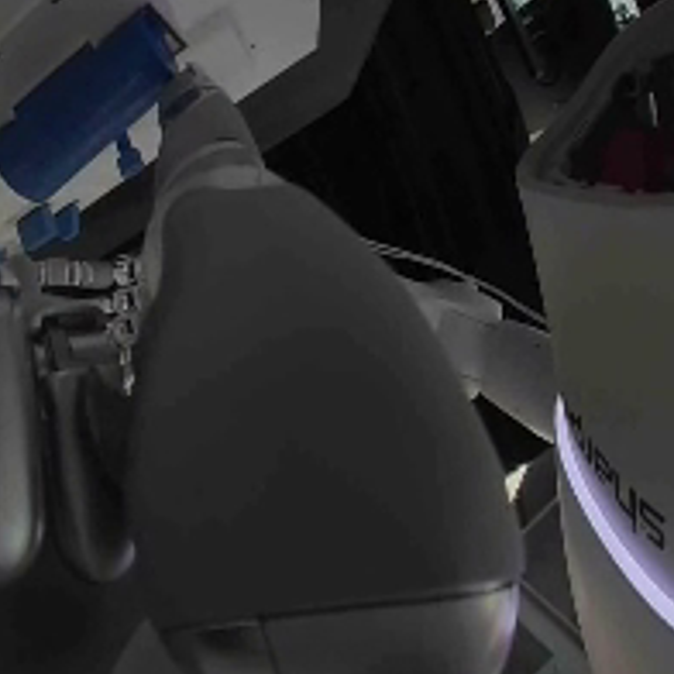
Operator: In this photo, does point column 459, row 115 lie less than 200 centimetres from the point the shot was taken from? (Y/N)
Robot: Y
